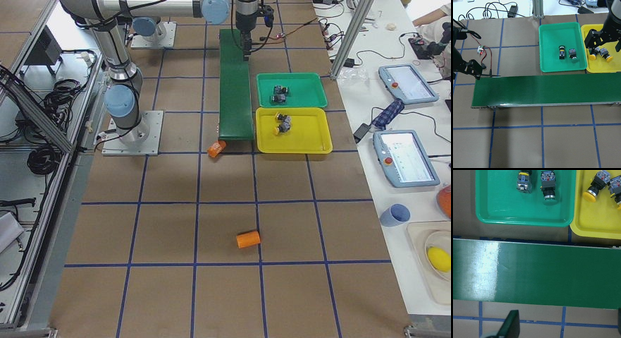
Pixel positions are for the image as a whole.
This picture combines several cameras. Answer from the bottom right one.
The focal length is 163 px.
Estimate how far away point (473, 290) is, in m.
0.394
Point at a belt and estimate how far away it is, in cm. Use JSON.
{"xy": [547, 275], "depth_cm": 38.9}
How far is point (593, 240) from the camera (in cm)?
44.7
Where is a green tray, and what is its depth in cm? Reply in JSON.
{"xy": [495, 212], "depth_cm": 43.2}
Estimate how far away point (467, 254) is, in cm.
38.3
